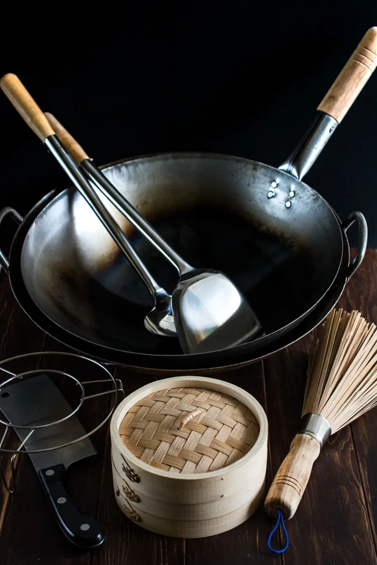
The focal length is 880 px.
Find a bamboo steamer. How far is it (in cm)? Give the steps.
Pixel: (189, 455)
Endpoints: (161, 533), (216, 379)
Size in the image = √((216 − 161)² + (533 − 379)²) = 164 px
Physical size ≈ 15.6 cm
Distance = focal length × physical size / size in the image = 880 × 15.6 / 164 = 83.7 cm
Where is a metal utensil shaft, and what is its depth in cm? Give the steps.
Pixel: (100, 210)
Endpoints: (48, 137), (157, 292)
Size in the image = √((157 − 48)² + (292 − 137)²) = 189 px
Physical size ≈ 23.0 cm
Distance = focal length × physical size / size in the image = 880 × 23.0 / 189 = 107.1 cm
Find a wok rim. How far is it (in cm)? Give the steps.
Pixel: (145, 355)
Endpoints: (10, 279), (340, 295)
Size in the image = √((340 − 10)² + (295 − 279)²) = 330 px
Physical size ≈ 35.4 cm
Distance = focal length × physical size / size in the image = 880 × 35.4 / 330 = 94.4 cm
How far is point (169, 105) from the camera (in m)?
1.200
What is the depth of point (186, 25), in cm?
113.4
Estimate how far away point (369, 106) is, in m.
1.196
